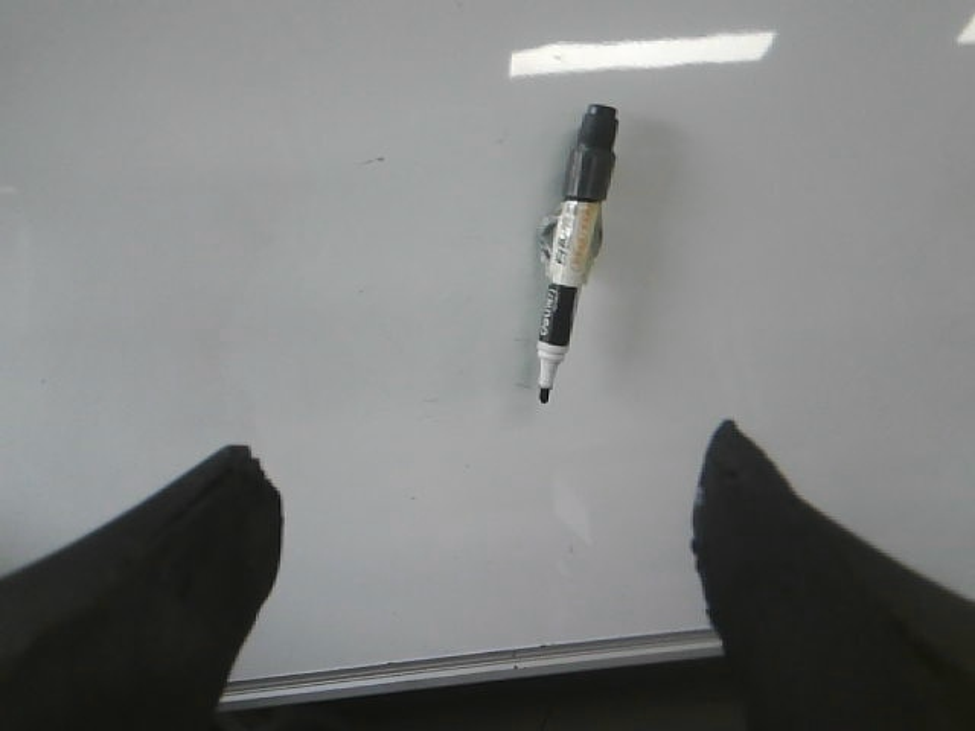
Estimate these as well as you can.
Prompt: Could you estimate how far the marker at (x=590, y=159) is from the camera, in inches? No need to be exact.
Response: 13 inches

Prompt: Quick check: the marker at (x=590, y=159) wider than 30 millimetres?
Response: nope

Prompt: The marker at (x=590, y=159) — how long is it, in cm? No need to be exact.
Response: 14 centimetres

